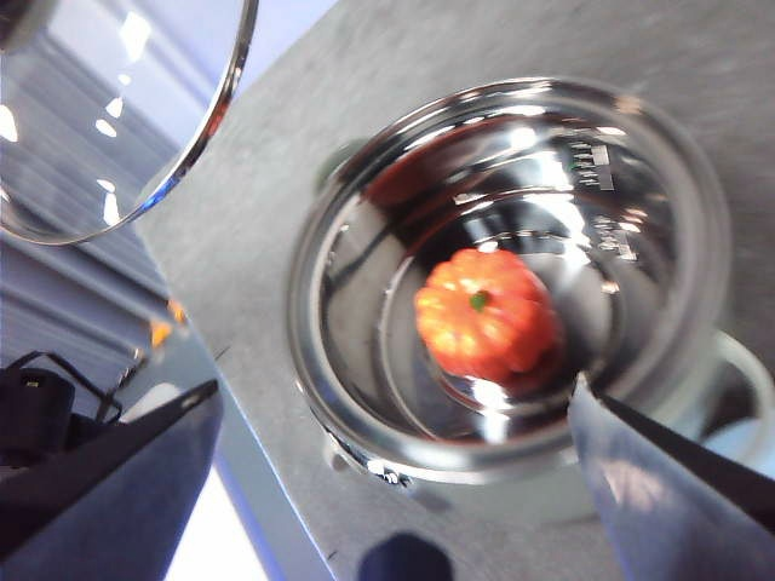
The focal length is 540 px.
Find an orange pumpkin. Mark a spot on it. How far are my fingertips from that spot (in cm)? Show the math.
Where the fingertips would meet: pixel (396, 394), depth ≈ 13.4 cm
Orange pumpkin: pixel (487, 315), depth ≈ 30.1 cm
Forward = object depth - fingertip depth = 30.1 - 13.4 = 16.7 cm
Right of the fingertips ≈ 5.0 cm
Down from the fingertips ≈ -1.1 cm
Distance = sqrt(forward^2 + right^2 + down^2) = sqrt(16.7^2 + 5.0^2 + (-1.1)^2) = 17.5 cm
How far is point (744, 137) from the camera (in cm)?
39.6
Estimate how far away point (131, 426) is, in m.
0.084
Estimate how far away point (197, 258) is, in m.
0.613
